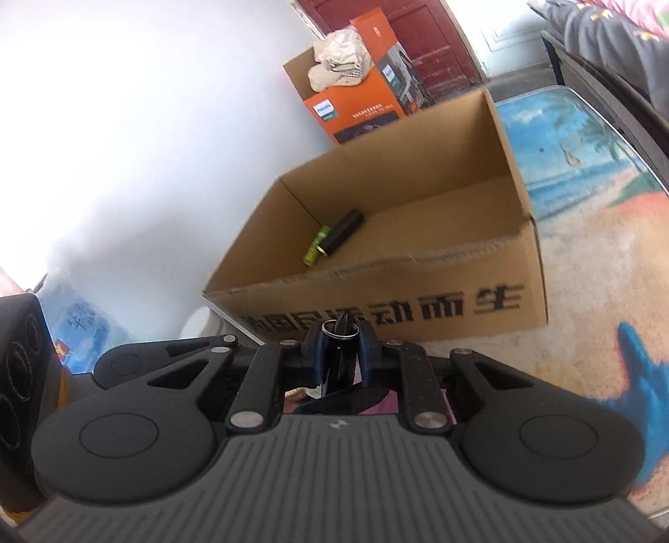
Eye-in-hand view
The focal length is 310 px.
depth from camera for point [372, 469]
Roughly is fine.
Answer: 4 cm
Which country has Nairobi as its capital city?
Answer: Nairobi is the capital city of Kenya.
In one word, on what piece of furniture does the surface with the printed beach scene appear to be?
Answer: Table
distance from camera to the black cylinder seen at [345, 232]? Roughly is fine.
Answer: 43 cm
need distance the orange carton seen at [360, 109] to the open cardboard box seen at [376, 301]
Roughly is fine.
Answer: 125 cm
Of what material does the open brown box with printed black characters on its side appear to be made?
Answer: The box appears to be made of cardboard.
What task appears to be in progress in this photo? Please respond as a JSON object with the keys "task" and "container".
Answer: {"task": "placing small cylindrical items into a container or picking them out of it", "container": "open box"}
